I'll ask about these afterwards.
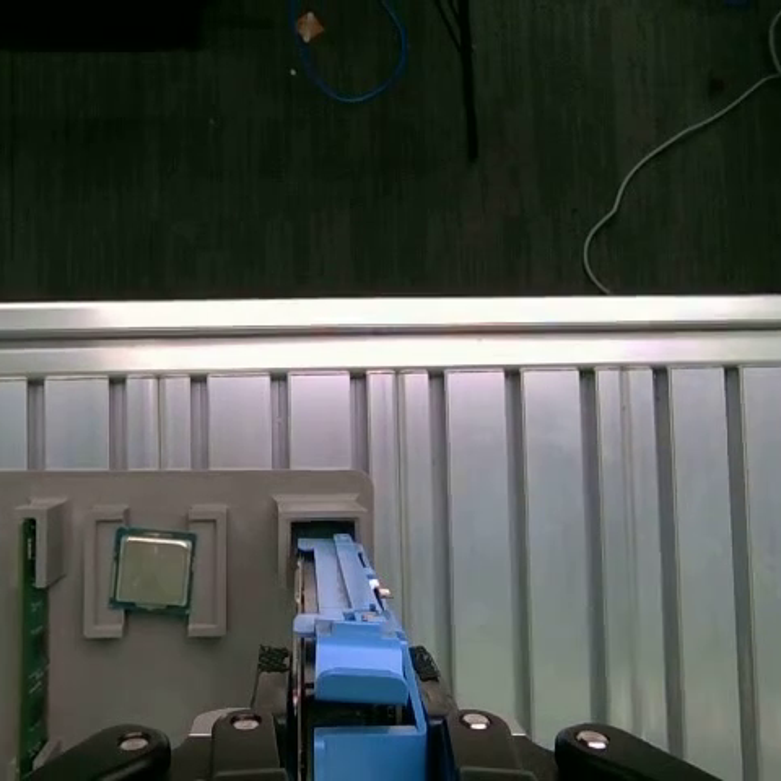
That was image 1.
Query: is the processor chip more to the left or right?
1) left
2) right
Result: 1) left
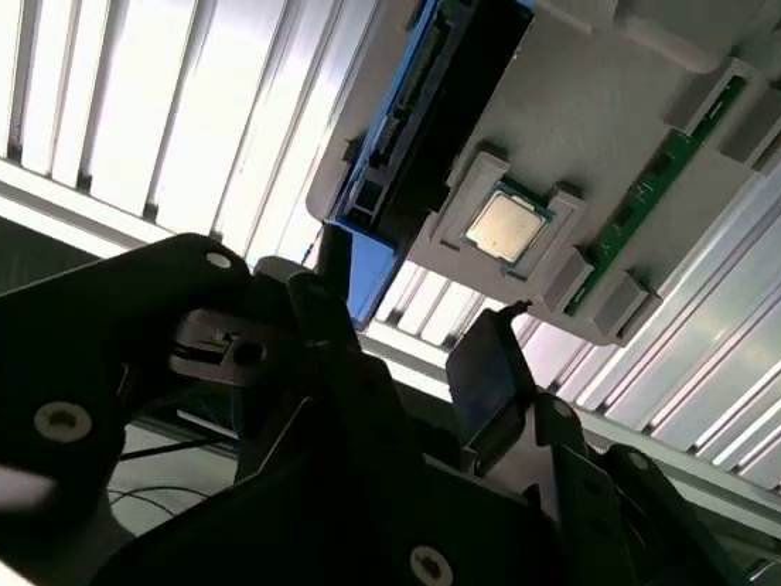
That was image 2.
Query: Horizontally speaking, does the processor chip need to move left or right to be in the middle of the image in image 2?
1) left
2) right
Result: 1) left
